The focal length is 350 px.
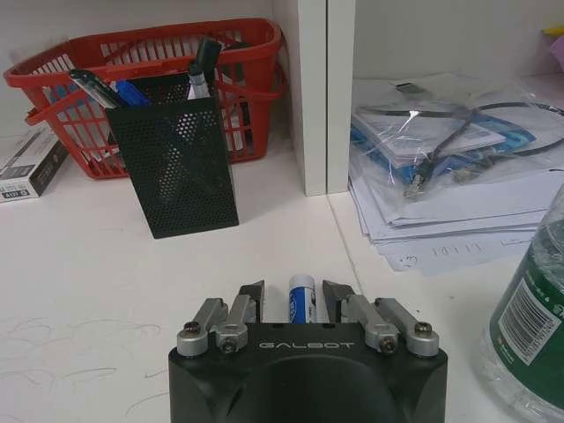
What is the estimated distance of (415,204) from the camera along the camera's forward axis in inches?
10.57

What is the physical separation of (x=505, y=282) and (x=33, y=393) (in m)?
0.291

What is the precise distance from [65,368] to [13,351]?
42 mm

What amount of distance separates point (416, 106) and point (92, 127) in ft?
0.997

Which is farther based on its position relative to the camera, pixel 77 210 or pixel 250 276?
pixel 77 210

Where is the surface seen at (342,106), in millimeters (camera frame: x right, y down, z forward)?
(49, -83, 266)

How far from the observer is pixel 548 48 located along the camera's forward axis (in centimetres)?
48.7

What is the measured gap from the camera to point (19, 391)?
19.2cm

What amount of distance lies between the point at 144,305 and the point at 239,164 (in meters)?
0.187

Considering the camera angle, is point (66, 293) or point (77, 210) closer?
point (66, 293)

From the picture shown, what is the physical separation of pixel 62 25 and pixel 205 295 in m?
0.399

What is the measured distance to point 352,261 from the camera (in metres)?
0.249

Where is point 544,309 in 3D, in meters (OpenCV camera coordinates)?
(0.100, 0.036, 0.129)

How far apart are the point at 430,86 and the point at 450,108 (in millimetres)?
136

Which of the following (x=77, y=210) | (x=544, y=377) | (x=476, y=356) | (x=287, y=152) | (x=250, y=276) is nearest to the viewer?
(x=544, y=377)

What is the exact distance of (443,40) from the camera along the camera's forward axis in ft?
1.545

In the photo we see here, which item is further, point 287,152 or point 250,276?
point 287,152

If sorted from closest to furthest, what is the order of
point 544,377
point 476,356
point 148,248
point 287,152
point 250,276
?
1. point 544,377
2. point 476,356
3. point 250,276
4. point 148,248
5. point 287,152

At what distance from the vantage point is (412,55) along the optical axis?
480 millimetres

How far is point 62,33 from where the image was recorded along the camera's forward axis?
16.55 inches

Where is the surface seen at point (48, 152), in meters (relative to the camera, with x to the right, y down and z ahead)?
(-0.260, -0.070, 0.387)

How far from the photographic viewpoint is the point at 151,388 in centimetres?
18.7

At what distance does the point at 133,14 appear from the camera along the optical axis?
0.415 m
